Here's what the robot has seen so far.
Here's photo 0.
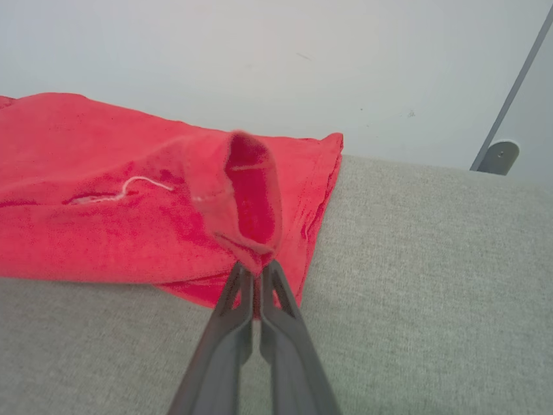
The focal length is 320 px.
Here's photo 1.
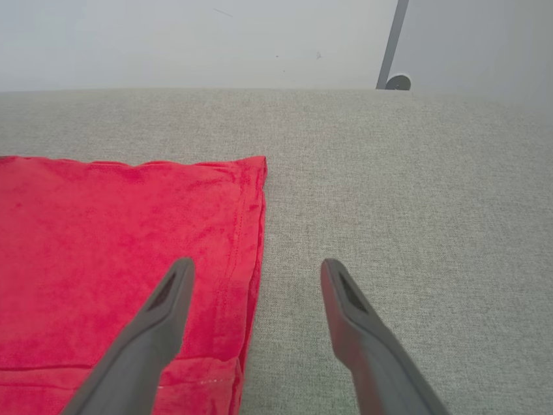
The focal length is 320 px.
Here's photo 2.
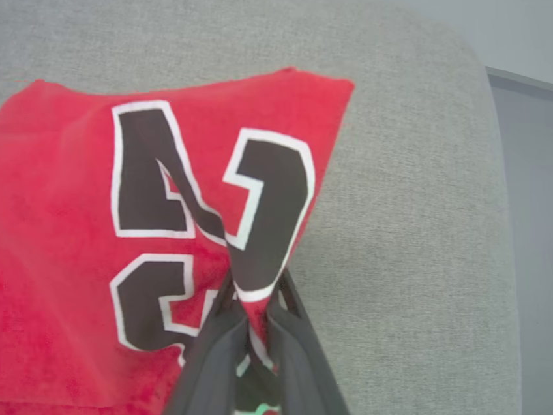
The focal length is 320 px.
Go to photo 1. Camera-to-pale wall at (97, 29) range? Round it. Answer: 0.48 m, roughly.
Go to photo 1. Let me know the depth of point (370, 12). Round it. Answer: Roughly 0.47 m from the viewpoint.
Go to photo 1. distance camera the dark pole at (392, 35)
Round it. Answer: 0.51 m.
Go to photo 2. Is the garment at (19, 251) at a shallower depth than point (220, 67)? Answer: Yes.
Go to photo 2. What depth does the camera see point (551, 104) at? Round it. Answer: Roughly 0.74 m from the viewpoint.
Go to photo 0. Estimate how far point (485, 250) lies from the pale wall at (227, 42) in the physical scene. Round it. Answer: Close to 0.38 m.
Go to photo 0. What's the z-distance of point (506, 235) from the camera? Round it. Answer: Depth: 0.24 m.
